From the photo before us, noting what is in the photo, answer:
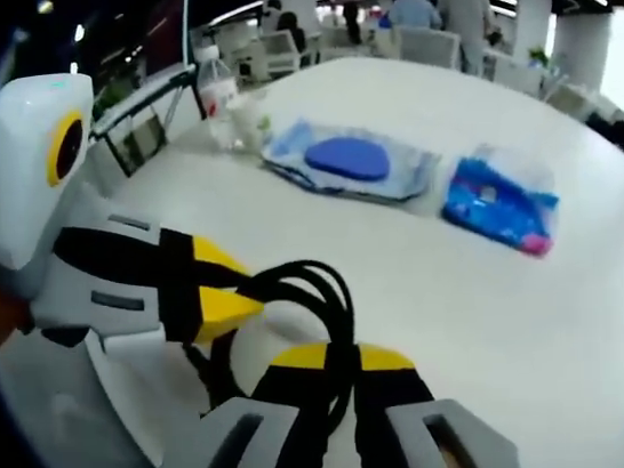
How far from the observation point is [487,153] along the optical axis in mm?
189

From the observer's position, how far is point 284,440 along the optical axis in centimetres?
4.5

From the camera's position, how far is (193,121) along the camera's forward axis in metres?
1.644

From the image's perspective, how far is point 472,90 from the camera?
483 mm

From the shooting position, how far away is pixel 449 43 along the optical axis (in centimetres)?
103.6

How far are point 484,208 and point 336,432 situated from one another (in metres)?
0.241

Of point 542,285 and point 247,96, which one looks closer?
point 542,285

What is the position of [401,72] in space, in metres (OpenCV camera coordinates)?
(0.267, -0.515, 0.604)

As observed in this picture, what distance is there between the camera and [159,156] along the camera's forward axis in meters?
0.441

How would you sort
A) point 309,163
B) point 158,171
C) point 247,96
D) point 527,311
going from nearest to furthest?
point 527,311 → point 309,163 → point 247,96 → point 158,171

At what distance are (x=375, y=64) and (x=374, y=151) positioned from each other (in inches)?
26.77

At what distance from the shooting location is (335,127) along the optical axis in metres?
0.336

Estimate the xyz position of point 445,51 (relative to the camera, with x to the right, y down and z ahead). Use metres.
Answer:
(0.854, -1.258, 1.113)

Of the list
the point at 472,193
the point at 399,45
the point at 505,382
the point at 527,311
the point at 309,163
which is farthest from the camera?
the point at 399,45

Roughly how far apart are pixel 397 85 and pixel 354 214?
1.569 ft

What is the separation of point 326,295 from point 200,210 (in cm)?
21.9

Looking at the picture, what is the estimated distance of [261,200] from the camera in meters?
0.275

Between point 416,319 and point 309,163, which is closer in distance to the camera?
point 416,319

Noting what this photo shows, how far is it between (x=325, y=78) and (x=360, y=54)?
6.850 ft

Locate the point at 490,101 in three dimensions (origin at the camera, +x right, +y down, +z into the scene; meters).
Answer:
(0.450, -0.354, 0.431)

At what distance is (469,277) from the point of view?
173mm

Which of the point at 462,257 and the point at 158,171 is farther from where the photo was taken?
the point at 158,171

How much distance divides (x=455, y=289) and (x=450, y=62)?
1795 mm
